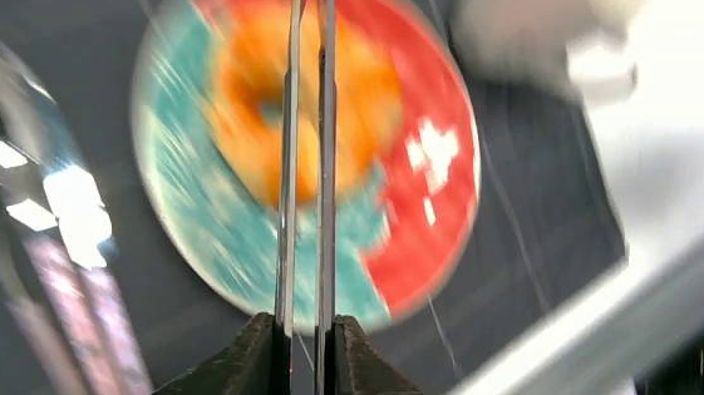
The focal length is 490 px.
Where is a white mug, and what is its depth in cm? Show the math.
Position in the image: (526, 21)
Edge pixels: (451, 32), (626, 32)
Size in pixels = 626 − 451 = 175 px
Actual size ≈ 11.2 cm
Depth = focal length × actual size / size in pixels = 490 × 11.2 / 175 = 31.4 cm
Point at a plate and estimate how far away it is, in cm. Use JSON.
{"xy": [403, 228], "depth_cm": 32.6}
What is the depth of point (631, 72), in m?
0.308
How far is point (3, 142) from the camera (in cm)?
23.1
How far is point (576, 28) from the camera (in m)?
0.285
